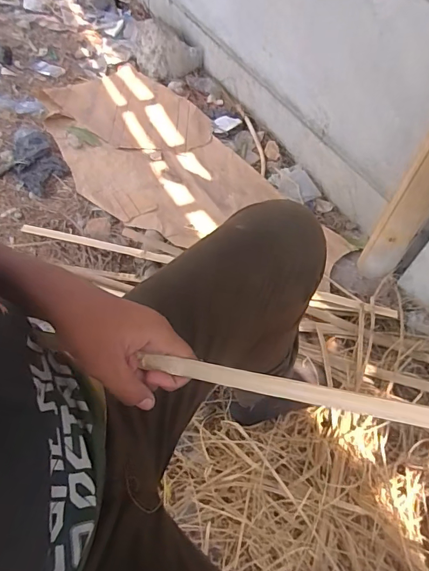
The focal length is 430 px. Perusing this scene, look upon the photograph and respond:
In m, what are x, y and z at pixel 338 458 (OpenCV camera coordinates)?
(0.228, 0.319, 0.802)

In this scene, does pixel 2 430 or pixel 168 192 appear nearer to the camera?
pixel 2 430

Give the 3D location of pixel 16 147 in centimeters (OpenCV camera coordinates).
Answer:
(-60.1, -41.9, 125.4)

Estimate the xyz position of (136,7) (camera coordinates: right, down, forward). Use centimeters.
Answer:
(-35.8, -127.0, 191.3)

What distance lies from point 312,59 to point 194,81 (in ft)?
1.87

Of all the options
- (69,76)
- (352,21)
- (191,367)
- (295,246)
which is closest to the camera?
(191,367)

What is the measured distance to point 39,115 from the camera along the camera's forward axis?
1.35m

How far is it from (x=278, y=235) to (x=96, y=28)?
5.776ft

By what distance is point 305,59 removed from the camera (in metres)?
1.22

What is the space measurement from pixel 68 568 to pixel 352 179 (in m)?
1.17

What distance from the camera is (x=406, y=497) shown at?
0.77 meters

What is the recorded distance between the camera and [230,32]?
1.49 meters

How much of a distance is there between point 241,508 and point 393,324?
1.851ft

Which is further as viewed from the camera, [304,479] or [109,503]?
[304,479]

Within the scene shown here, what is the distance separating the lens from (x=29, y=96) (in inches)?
56.01

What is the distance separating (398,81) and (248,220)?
727 millimetres

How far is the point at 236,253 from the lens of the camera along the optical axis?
500mm

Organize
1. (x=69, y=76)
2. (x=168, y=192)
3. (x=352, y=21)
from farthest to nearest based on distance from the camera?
(x=69, y=76) → (x=168, y=192) → (x=352, y=21)

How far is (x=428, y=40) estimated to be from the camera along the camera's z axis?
0.90 m

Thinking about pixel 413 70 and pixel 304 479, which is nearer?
pixel 304 479

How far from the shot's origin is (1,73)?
4.825ft

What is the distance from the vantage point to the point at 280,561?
2.288 ft

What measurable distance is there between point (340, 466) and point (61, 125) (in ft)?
4.09
